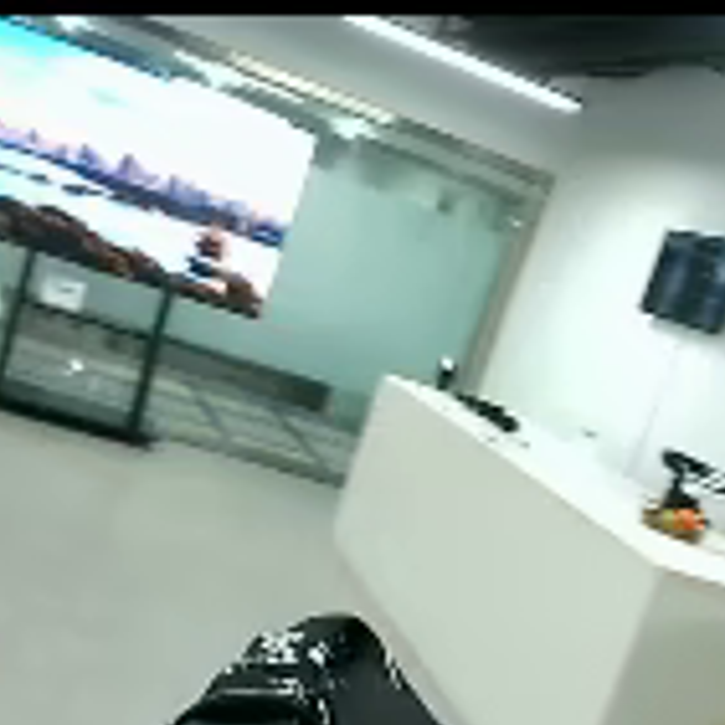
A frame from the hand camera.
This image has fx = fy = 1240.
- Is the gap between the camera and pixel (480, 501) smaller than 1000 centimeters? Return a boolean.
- True
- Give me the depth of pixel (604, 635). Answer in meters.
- ~3.141 meters.
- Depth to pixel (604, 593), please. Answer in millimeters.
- ~3203 millimeters.
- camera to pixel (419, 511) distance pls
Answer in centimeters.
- ~444.3 centimeters.
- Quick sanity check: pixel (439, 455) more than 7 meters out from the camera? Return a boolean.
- False
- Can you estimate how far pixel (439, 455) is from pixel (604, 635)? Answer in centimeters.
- ~139.6 centimeters.
